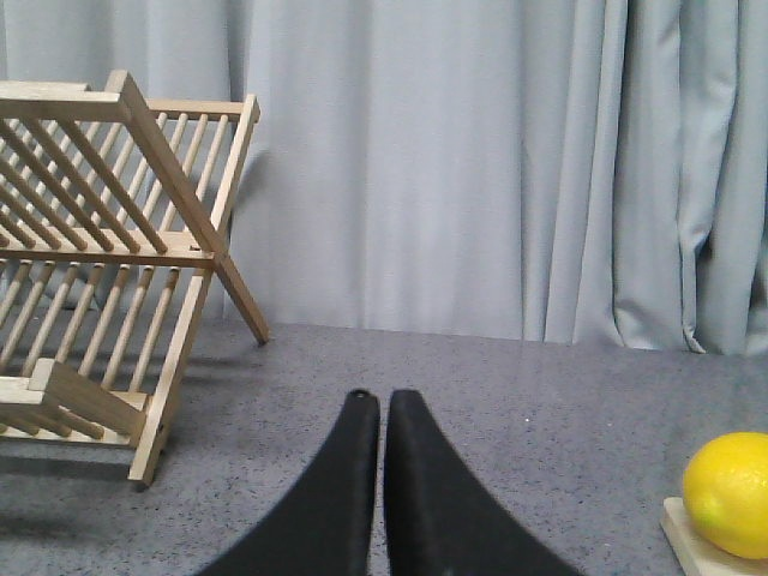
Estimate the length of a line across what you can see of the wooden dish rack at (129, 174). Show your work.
Physical size: about 26.3 cm
Edges: (134, 83), (134, 480)
Apparent size = 480 - 83 = 397 px
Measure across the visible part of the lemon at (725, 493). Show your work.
Physical size: about 6.4 cm
Edges: (725, 435), (725, 550)
Apparent size = 550 - 435 = 115 px
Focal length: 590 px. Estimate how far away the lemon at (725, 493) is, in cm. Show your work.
Distance from the camera = focal length * physical size / apparent size = 590 * 6.4 / 115 = 32.8 cm
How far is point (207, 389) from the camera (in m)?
0.57
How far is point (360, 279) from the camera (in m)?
0.74
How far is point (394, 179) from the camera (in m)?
0.72
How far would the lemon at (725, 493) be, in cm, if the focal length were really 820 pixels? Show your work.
Distance from the camera = focal length * physical size / apparent size = 820 * 6.4 / 115 = 45.6 cm
